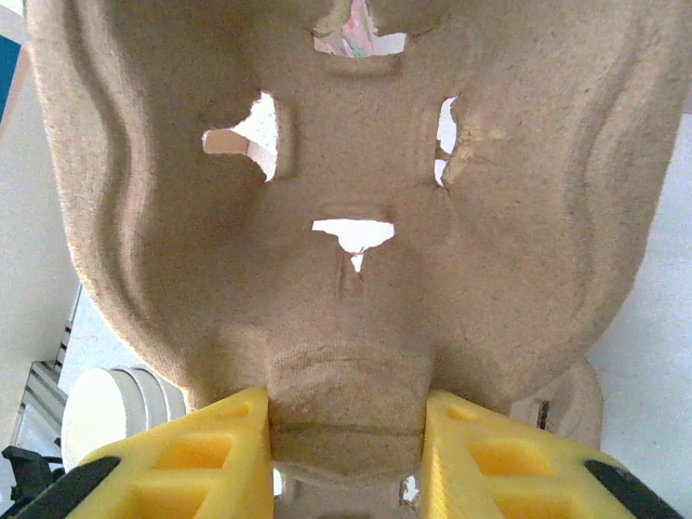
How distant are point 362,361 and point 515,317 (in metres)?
0.03

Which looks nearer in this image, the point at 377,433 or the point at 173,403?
the point at 377,433

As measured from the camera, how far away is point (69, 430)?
320 millimetres

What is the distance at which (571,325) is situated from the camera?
3.27 inches

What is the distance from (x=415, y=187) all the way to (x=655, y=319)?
23.9cm

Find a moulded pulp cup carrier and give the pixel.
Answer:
(346, 216)

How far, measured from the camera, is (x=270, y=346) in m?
0.09

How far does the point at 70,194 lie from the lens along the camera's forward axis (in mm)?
73

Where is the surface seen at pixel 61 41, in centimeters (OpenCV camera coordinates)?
(-4.4, -3.4, 6.5)

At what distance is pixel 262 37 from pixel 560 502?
10.2cm

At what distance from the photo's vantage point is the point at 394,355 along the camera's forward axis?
0.08m

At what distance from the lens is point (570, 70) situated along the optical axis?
0.236ft

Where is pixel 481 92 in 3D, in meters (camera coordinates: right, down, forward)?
(0.029, -0.035, 0.088)

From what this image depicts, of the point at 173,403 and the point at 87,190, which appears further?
the point at 173,403

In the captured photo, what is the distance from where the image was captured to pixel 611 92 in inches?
2.71

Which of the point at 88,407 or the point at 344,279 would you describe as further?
the point at 88,407

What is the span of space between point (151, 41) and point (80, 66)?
0.01m

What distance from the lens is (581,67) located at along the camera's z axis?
7.1cm
